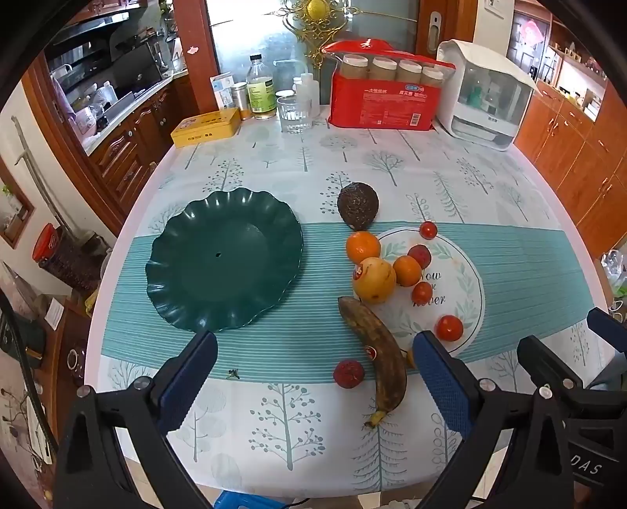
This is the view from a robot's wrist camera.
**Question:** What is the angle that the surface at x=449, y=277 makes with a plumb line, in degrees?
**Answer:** 90 deg

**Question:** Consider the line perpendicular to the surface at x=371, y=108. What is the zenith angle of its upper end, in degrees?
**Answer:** 82 deg

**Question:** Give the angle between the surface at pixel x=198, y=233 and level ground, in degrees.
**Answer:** 4 deg

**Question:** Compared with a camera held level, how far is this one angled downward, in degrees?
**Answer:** 57 deg

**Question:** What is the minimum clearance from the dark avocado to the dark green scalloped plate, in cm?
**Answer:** 5.9 cm

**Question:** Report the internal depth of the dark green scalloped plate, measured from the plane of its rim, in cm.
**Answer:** 1.8 cm

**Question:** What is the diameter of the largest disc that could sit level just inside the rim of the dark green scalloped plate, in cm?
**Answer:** 22.4 cm

